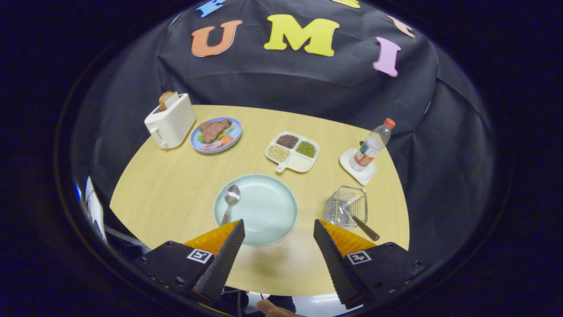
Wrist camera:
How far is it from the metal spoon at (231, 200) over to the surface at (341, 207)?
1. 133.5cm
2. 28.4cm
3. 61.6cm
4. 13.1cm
2
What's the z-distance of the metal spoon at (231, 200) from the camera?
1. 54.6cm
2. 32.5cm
2
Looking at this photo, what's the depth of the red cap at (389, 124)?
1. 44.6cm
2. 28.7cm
2
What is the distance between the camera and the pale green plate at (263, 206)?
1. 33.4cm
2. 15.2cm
1
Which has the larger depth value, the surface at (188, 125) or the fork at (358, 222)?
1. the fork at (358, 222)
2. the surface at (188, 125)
2
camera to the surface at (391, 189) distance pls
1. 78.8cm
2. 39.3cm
2
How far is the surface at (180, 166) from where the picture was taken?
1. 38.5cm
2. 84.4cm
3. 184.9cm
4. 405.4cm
1
